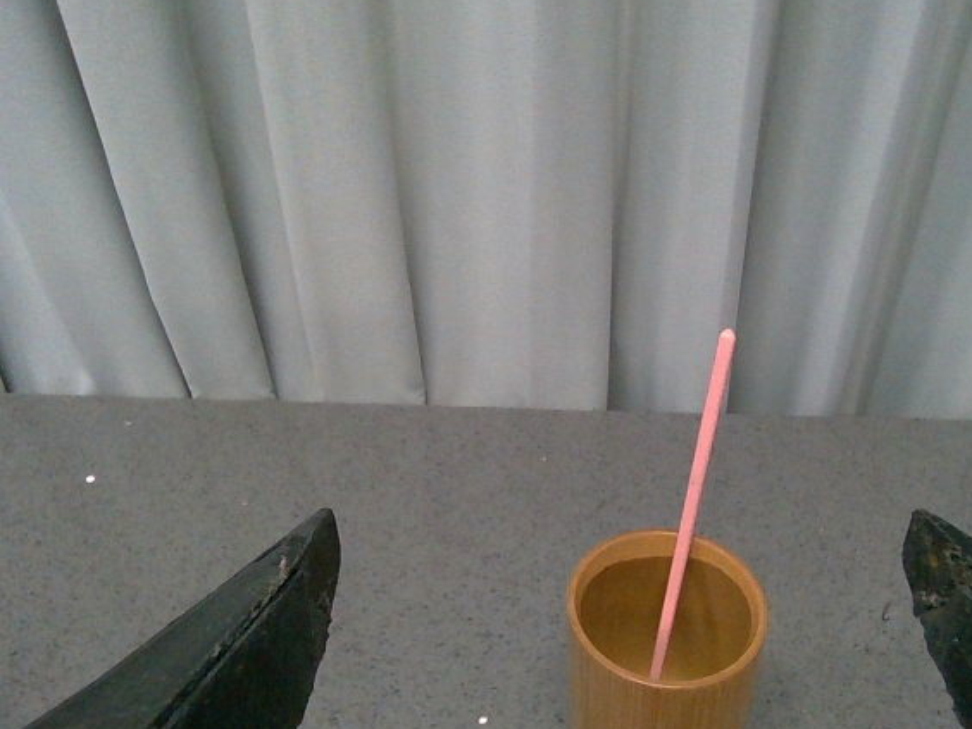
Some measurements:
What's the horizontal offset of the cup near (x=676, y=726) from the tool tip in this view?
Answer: Measured sideways from the fingers, the position of the cup near (x=676, y=726) is 40 mm right.
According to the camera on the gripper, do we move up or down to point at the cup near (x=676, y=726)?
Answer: For the fingers to point right at the cup near (x=676, y=726), the wrist-cam view says move down.
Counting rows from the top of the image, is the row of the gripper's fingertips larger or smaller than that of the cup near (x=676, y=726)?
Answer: The row number is smaller for the gripper's fingertips.
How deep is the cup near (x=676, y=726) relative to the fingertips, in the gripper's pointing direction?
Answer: The along-axis distance from the fingertips to the cup near (x=676, y=726) works out to 84 mm.
